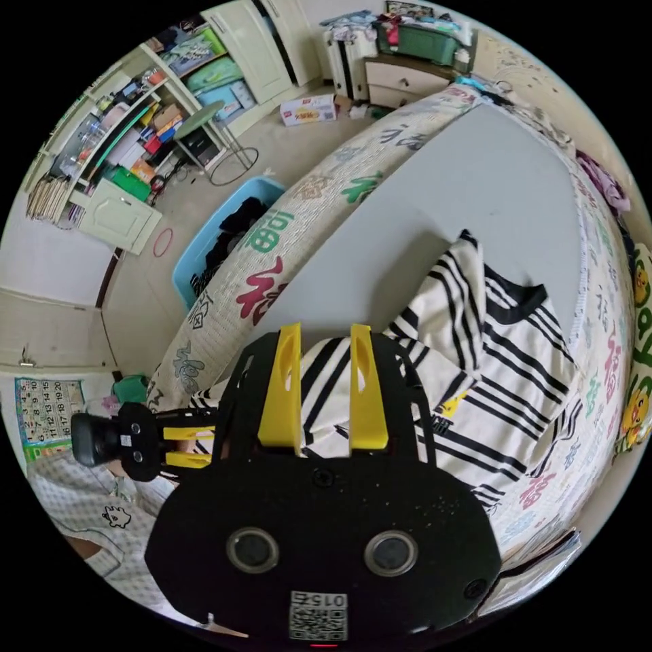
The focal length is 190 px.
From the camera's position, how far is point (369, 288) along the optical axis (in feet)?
0.88

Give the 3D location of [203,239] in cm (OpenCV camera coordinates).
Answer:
(-46.5, -34.5, 58.3)

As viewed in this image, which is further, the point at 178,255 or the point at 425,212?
the point at 178,255

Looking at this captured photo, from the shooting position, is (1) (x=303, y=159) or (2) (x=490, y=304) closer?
(2) (x=490, y=304)

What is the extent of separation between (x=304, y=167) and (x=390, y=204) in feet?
3.00

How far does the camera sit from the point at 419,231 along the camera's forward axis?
0.854 ft

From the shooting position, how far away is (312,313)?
27.9cm

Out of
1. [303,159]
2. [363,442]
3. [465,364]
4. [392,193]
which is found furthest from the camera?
[303,159]

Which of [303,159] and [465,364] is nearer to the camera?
[465,364]

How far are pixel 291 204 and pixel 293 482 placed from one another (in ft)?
1.26

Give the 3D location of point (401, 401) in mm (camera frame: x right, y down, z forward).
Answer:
(30, 28, 72)

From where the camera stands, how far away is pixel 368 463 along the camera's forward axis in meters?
0.05

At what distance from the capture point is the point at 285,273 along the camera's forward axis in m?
0.28

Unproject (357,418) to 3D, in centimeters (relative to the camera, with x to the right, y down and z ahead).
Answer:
(1.1, 3.2, 6.7)

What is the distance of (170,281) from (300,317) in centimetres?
118.1

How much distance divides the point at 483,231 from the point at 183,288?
0.90 m

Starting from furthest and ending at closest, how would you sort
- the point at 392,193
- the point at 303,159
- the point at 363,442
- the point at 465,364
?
the point at 303,159 → the point at 392,193 → the point at 465,364 → the point at 363,442

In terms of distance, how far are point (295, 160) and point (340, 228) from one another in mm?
1018

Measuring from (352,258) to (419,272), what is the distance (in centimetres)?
10.3

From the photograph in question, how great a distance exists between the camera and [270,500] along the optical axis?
3.8 centimetres

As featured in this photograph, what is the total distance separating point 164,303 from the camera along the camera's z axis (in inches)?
36.94

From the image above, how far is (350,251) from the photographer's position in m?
0.28

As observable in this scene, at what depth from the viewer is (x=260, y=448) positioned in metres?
0.06
